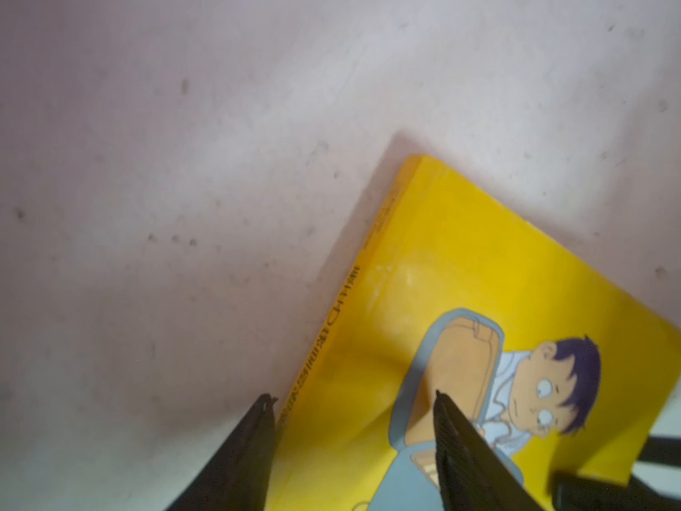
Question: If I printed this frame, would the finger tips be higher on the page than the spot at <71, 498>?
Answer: Yes.

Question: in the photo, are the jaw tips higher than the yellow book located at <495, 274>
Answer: No.

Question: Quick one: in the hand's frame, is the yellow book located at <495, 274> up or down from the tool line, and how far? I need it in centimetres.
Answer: In the gripper frame, the vertical correction needed to align with the yellow book located at <495, 274> is 3.6 centimetres up.

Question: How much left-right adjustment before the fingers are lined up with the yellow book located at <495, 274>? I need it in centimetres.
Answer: Estimate: 5.0 centimetres to the right.

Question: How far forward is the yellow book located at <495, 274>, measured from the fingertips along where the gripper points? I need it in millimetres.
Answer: The yellow book located at <495, 274> is 23 millimetres ahead.

